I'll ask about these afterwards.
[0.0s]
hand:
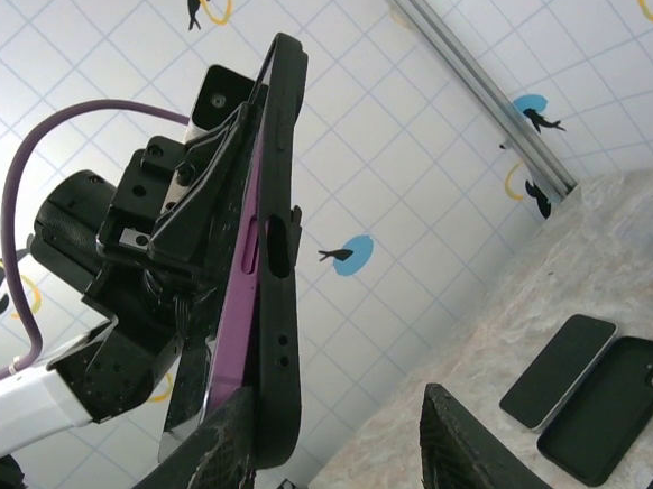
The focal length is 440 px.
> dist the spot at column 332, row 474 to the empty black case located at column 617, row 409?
~42.3 centimetres
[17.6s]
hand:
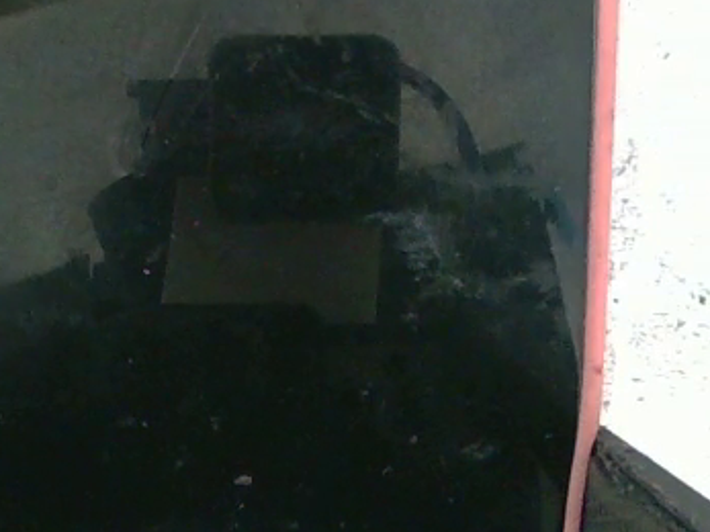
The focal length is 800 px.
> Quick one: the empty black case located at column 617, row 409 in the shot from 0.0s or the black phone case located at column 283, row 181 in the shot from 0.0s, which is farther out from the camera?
the empty black case
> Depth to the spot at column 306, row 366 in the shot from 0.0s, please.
~75.4 centimetres
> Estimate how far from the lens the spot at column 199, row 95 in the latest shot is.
~8.9 centimetres
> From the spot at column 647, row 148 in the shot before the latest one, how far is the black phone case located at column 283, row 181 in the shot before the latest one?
~70.8 centimetres
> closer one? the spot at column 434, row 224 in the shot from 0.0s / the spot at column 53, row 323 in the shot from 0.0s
the spot at column 53, row 323 in the shot from 0.0s
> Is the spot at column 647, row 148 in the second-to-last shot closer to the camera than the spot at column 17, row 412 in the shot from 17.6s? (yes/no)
no
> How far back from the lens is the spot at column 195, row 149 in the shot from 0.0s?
~22.1 centimetres
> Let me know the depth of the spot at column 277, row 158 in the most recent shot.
~9.1 centimetres
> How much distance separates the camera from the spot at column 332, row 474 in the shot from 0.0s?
~66.2 centimetres
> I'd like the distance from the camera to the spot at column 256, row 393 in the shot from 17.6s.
~9.3 centimetres
